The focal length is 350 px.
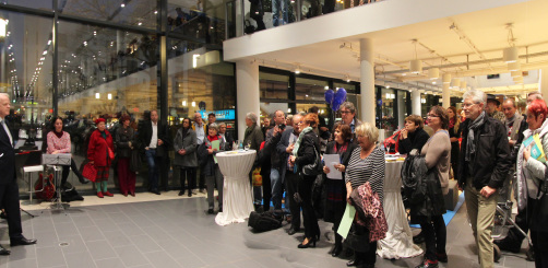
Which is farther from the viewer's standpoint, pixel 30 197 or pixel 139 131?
pixel 139 131

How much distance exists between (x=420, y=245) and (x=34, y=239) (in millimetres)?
4966

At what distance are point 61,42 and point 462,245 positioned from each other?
799cm

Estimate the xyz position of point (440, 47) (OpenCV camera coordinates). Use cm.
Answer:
(430, -221, 899)

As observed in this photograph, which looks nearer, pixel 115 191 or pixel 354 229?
pixel 354 229

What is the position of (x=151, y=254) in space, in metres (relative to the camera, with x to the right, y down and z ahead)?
(-1.43, 1.40, 4.06)

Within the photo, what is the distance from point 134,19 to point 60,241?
5.53 meters

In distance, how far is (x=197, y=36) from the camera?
932 centimetres

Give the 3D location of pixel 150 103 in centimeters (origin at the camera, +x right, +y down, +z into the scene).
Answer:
(-292, -71, 833)

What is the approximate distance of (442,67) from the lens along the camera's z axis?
12183 millimetres

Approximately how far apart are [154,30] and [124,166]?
331cm

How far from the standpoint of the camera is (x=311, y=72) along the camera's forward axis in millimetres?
12262

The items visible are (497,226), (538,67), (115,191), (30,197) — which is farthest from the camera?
(538,67)

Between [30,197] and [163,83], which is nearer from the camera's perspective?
[30,197]

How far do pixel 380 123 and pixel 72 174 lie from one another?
11823 millimetres

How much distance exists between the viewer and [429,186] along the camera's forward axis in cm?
349

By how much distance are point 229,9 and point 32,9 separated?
184 inches

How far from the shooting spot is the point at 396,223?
13.3 ft

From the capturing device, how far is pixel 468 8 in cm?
574

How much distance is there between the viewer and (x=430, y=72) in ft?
42.3

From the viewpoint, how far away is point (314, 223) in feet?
14.1

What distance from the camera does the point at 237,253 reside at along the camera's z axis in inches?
160

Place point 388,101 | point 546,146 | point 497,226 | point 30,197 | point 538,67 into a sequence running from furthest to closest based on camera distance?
point 388,101 → point 538,67 → point 30,197 → point 497,226 → point 546,146
